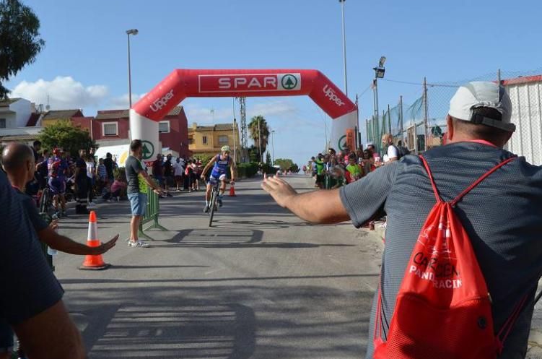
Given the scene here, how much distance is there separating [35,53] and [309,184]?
19214 millimetres

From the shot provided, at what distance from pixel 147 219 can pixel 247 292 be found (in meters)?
5.69

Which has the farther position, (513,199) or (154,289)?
(154,289)

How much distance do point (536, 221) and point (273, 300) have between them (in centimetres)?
500

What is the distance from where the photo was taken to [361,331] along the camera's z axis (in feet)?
18.7

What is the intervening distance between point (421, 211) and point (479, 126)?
409 mm

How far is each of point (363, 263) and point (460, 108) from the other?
23.6ft

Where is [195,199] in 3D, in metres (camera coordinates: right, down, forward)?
(-2.79, 0.73, 22.81)

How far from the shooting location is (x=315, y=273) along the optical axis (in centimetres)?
842

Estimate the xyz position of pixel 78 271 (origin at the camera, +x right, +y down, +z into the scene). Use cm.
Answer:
(-267, 128, 847)

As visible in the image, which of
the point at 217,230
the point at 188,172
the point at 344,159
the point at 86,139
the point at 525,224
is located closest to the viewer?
the point at 525,224

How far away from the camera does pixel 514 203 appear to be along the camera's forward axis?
2.03 metres

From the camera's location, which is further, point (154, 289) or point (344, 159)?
point (344, 159)

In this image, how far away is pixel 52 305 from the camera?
144 cm

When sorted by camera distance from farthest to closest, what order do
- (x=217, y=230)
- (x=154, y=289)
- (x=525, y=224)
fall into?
(x=217, y=230) > (x=154, y=289) > (x=525, y=224)

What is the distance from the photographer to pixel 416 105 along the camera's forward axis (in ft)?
44.1

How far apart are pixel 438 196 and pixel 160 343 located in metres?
3.86

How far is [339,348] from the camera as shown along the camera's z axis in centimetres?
518

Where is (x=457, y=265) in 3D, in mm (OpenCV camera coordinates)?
(578, 267, 1905)

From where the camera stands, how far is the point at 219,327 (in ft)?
18.9

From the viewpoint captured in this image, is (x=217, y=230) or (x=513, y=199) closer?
(x=513, y=199)

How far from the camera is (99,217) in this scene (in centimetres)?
1601

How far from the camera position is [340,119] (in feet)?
63.3
